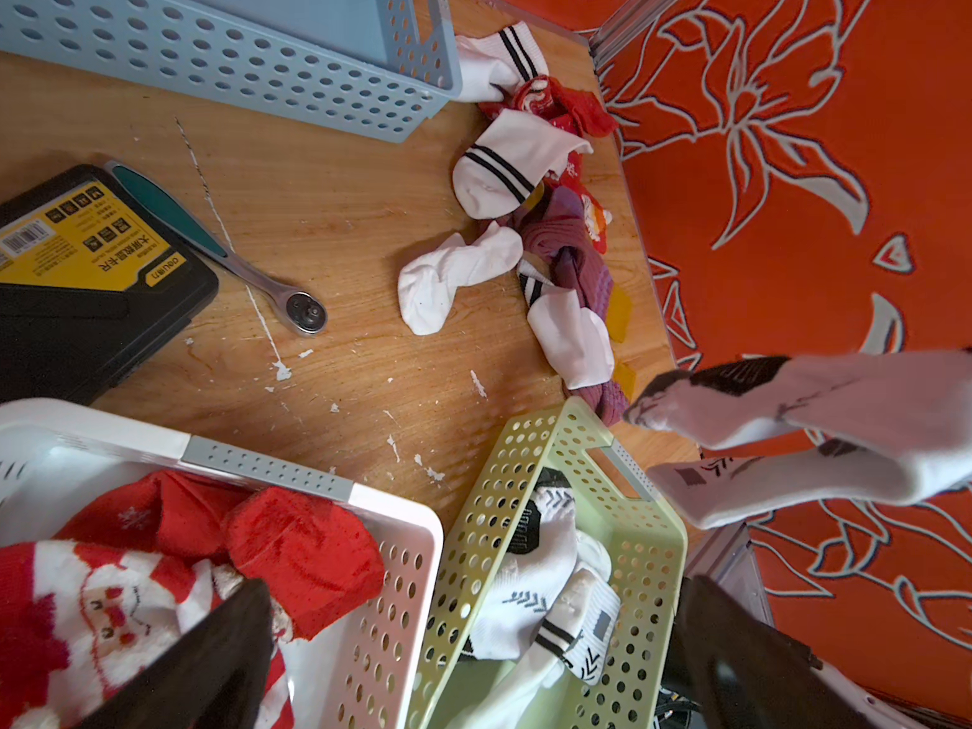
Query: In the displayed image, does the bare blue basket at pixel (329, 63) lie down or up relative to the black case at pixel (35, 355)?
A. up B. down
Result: A
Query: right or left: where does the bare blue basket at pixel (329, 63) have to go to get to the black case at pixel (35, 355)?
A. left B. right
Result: A
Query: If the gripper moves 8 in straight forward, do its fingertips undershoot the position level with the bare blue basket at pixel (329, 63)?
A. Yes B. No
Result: A
